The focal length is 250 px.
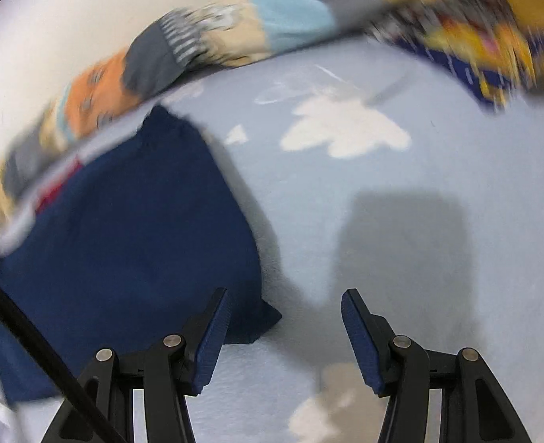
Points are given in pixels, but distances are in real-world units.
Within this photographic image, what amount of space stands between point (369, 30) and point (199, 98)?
0.369 meters

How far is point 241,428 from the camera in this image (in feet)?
0.397

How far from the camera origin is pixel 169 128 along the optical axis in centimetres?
27.6

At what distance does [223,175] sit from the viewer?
0.714 ft

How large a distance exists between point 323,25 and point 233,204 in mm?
369

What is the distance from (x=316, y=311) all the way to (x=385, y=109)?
245 mm

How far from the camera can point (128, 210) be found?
21.6cm

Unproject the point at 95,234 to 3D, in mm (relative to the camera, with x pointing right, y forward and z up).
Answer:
(-194, 216, -13)

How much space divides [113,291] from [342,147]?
25.7 centimetres

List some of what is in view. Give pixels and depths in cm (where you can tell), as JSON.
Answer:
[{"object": "navy garment", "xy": [123, 233], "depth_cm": 20.4}, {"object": "black cable", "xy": [31, 337]}]

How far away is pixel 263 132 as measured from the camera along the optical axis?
0.866ft

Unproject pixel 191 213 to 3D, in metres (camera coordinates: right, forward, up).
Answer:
(-0.067, 0.196, 0.007)

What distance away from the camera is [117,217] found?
0.216 m

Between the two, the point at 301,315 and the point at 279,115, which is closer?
the point at 301,315

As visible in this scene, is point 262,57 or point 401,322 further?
point 262,57

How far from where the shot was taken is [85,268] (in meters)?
0.198

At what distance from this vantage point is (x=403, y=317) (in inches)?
5.50

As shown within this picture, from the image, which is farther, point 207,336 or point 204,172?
point 204,172
